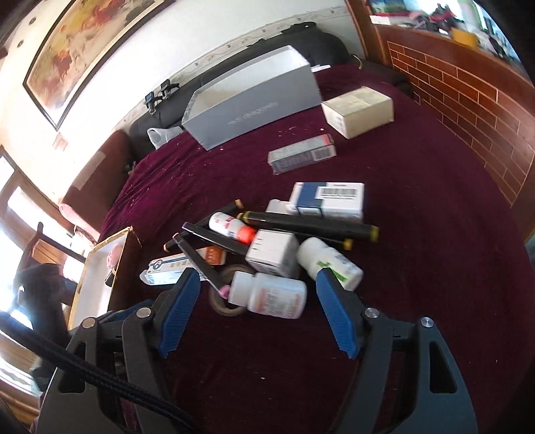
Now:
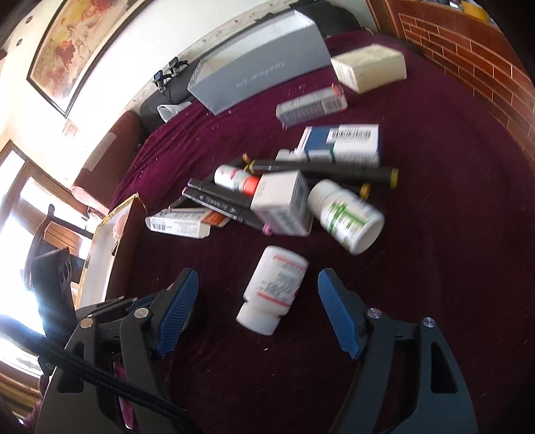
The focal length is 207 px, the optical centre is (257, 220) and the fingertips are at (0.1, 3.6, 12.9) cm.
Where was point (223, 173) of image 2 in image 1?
[217, 222]
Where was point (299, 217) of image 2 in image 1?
[288, 272]
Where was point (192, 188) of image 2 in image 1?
[187, 231]
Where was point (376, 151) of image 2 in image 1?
[360, 209]
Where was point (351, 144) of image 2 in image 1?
[338, 202]
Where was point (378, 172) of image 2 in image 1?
[361, 229]
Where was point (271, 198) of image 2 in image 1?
[263, 256]
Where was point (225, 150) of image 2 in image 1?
[219, 191]
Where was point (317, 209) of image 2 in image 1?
[305, 262]
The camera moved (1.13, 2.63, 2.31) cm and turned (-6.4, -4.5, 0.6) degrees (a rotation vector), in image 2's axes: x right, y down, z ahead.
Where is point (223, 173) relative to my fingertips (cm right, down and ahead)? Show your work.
Same point in image 1: (217, 222)
Lens distortion: small
With the camera's turn undone = (217, 222) rotated by (6.4, 4.5, -0.6) degrees = (233, 199)
Parallax in y = 199 - 173 = 26 px
Pixels from centre = 199 - 220 = -21 px
Depth = (focal length * move down - pixels from centre * move ahead) / parallax = (207 * 2.63 - (-21) * 2.31) / 26 = (544.41 - (-48.51)) / 26 = 592.92 / 26 = 22.8 cm
Right of the camera = (x - centre x) * depth / focal length = (223 - 257) * 22.8 / 207 = -3.7 cm
Down from the camera = (y - centre y) * depth / focal length = (173 - 220) * 22.8 / 207 = -5.2 cm
From the fingertips = (right, down, depth) - fingertips = (-3.7, -5.2, 22.8) - (0.1, 3.6, 12.9) = (-3.8, -8.8, 9.9) cm
Between the fingers? no
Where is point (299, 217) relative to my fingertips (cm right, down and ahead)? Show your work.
Same point in image 1: (288, 272)
Lens distortion: too large to triangulate
Depth by eye ~ 15.5 cm
Right of the camera = (x - centre x) * depth / focal length = (299 - 257) * 15.5 / 207 = 3.1 cm
Down from the camera = (y - centre y) * depth / focal length = (217 - 220) * 15.5 / 207 = -0.2 cm
From the fingertips = (right, down, depth) - fingertips = (3.1, -0.2, 15.5) - (0.1, 3.6, 12.9) = (3.0, -3.8, 2.6) cm
Between the fingers? no
